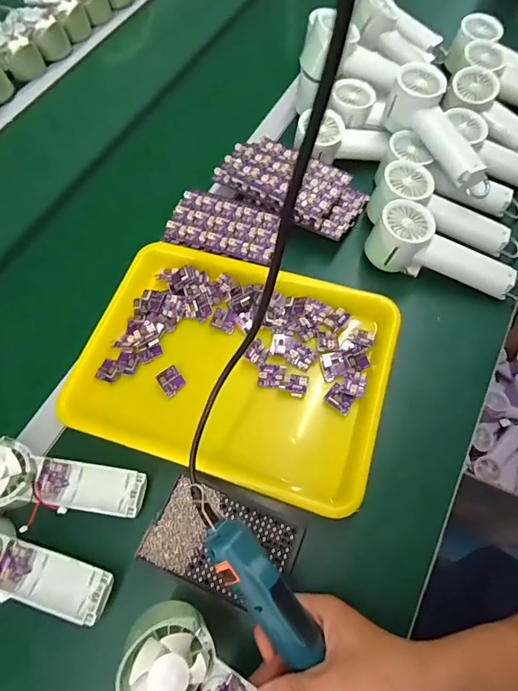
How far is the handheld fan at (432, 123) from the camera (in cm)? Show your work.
Edges: (405, 64), (462, 189)
Actual size ≈ 17.7 cm
Size in the image = √((462 − 405)² + (189 − 64)²) = 137 px
Focal length ≈ 410 px
Distance = focal length × actual size / size in the image = 410 × 17.7 / 137 = 53.0 cm
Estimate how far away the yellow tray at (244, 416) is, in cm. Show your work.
Edges: (98, 323), (381, 416)
Actual size ≈ 34.2 cm
Size in the image = √((381 − 98)² + (416 − 323)²) = 298 px
Distance = focal length × actual size / size in the image = 410 × 34.2 / 298 = 47.1 cm
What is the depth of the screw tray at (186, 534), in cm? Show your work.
Edges: (162, 508), (290, 571)
Actual size ≈ 13.6 cm
Size in the image = √((290 − 162)² + (571 − 508)²) = 143 px
Distance = focal length × actual size / size in the image = 410 × 13.6 / 143 = 39.0 cm
